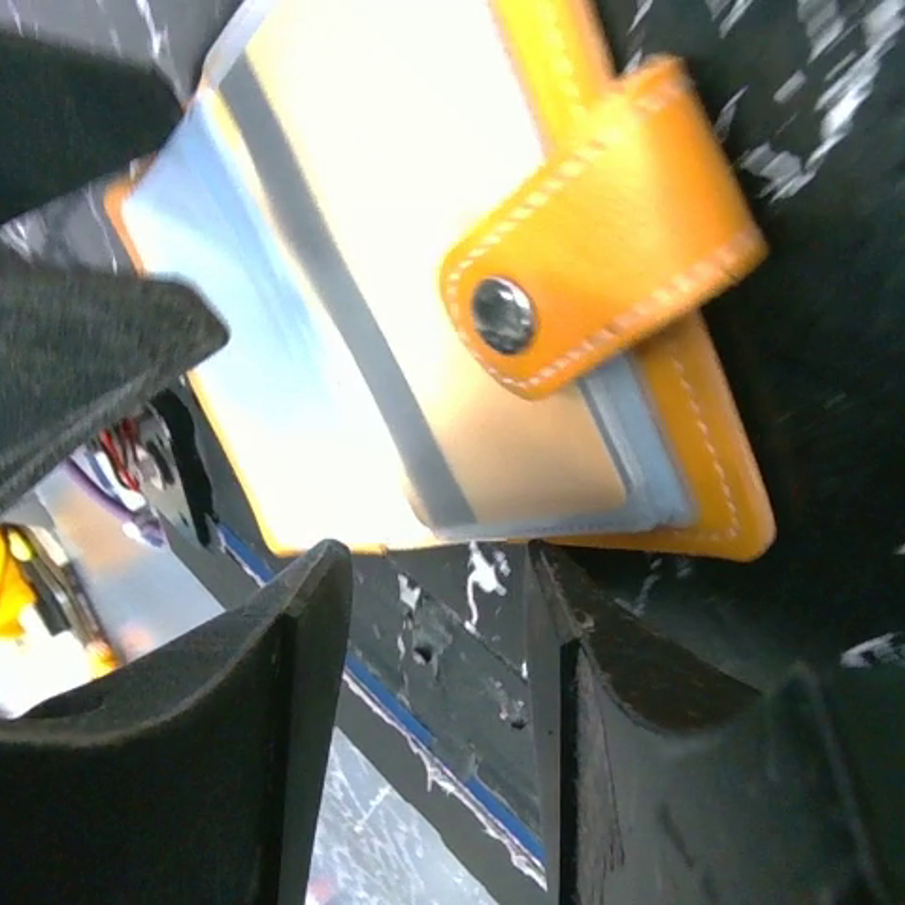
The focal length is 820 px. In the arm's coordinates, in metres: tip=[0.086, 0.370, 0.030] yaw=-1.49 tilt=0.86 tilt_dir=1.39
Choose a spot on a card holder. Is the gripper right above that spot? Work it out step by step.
Card holder: pixel (442, 206)
Spot straight below the gripper: (458, 540)
Error right in the image ≈ 0.000 m
Error up in the image ≈ 0.064 m
Image right, in the arm's axes = (cos(yaw), sin(yaw)) = (cos(-1.49), sin(-1.49)) = (0.081, -0.997)
Image up, in the arm's axes = (-sin(yaw), cos(yaw)) = (0.997, 0.081)
Move = error right × image right + error up × image up = 0.000 × (0.081, -0.997) + 0.064 × (0.997, 0.081) = (0.064, 0.005) m
New position = tip + move = (0.086, 0.370) + (0.064, 0.005) = (0.150, 0.375) m
Length of the move = √(0.064² + 0.005²) = 0.064 m
Lined up (within 0.02 m)? 0.064 ≥ 0.02, so no
